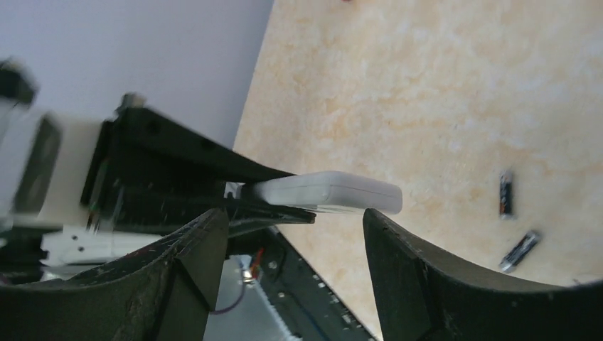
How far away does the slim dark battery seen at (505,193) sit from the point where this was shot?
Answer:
about 27.0 cm
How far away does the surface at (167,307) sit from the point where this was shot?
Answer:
about 8.2 cm
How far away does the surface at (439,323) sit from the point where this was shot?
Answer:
about 6.9 cm
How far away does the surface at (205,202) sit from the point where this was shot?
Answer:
about 18.2 cm
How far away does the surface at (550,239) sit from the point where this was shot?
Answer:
about 24.8 cm
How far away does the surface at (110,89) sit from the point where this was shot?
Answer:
about 65.1 cm
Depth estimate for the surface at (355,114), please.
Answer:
about 44.5 cm
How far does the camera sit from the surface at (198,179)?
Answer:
about 20.1 cm
